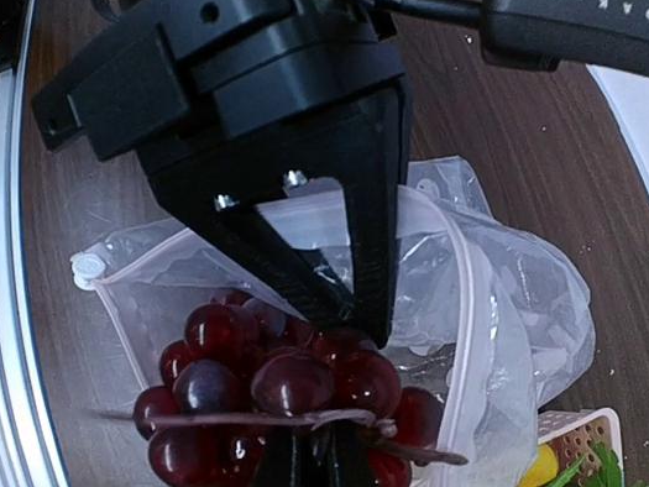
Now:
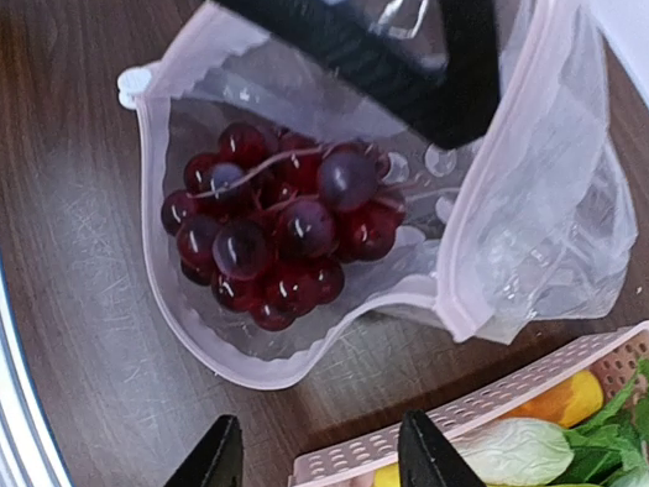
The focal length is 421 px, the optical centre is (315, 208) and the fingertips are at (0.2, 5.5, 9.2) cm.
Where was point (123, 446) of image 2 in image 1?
[120, 458]
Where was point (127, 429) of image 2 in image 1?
[127, 443]
